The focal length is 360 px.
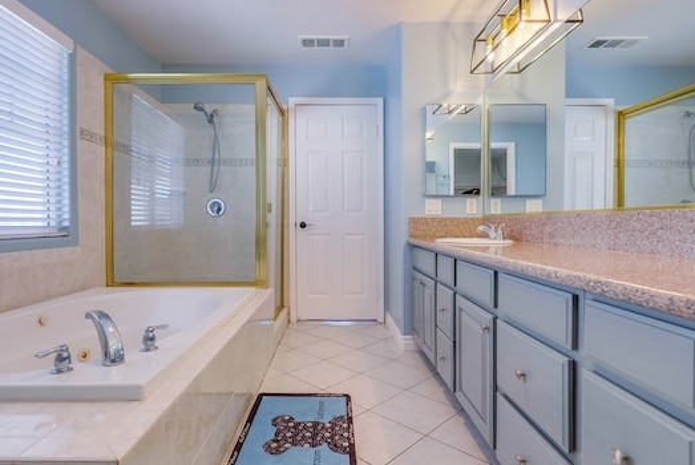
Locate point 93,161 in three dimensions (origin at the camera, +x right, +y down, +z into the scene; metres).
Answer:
(-1.55, -0.44, 2.09)

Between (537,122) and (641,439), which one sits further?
(537,122)

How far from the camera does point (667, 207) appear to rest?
46.1 inches

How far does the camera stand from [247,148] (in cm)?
272

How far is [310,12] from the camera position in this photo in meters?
2.39

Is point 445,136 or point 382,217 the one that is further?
point 382,217

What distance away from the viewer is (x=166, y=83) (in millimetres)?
2343

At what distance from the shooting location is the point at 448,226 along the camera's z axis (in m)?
2.62

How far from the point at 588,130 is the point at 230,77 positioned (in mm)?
2061

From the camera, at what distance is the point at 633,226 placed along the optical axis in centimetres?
130

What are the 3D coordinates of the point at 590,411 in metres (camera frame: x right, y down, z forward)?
(0.53, 0.39, 0.82)

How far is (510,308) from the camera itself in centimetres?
118

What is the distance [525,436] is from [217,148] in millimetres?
2703

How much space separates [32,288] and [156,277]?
82 centimetres

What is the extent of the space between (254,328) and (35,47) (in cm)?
177

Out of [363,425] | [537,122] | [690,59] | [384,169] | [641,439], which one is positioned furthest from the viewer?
[384,169]

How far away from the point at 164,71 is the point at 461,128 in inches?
103

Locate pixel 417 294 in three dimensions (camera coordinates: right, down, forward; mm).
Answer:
(461, 409, 2398)

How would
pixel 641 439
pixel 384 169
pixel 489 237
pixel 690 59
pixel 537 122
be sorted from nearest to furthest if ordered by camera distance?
pixel 641 439
pixel 690 59
pixel 537 122
pixel 489 237
pixel 384 169

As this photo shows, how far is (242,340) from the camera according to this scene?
1.57 metres

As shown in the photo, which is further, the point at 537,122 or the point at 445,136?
the point at 445,136

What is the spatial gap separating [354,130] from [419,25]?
3.18 feet

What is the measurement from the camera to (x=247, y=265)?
8.16ft
